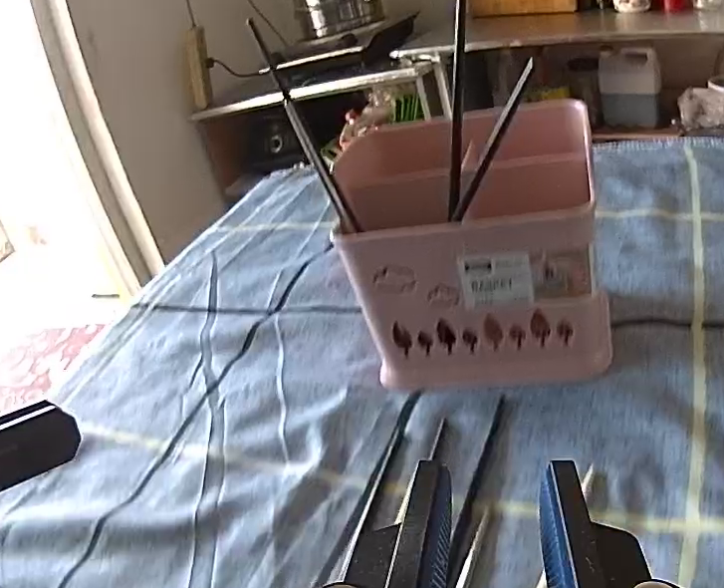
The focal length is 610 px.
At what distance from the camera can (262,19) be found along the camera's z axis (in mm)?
1838

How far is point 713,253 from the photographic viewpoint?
0.399 metres

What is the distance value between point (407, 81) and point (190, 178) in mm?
713

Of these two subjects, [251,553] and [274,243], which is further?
[274,243]

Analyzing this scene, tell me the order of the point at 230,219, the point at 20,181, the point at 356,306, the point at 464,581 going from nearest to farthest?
the point at 464,581, the point at 356,306, the point at 230,219, the point at 20,181

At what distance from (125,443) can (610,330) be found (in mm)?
351

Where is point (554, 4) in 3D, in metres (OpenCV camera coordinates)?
(0.474, -0.778, 1.442)

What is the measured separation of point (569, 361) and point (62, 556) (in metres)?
0.350

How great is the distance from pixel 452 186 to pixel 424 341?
0.332 feet

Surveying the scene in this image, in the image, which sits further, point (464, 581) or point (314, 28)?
point (314, 28)

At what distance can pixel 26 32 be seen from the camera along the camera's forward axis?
1328 mm

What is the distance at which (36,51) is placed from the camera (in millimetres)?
1345

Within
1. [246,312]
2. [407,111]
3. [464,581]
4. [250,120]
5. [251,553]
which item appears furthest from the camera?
[250,120]

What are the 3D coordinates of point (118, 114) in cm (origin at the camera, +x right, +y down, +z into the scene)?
(-65.3, -46.4, 147.0)

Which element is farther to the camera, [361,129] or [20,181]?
[20,181]

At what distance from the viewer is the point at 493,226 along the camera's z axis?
1.011 ft

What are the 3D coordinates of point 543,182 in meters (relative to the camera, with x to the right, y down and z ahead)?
(0.101, -0.064, 0.332)

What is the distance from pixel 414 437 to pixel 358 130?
51.08 inches

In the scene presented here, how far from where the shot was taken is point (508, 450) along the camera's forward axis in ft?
1.031

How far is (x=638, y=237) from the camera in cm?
45.1

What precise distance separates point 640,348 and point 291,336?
0.258 meters

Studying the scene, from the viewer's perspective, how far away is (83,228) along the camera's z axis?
1673 mm

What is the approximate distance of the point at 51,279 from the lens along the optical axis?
3.007m
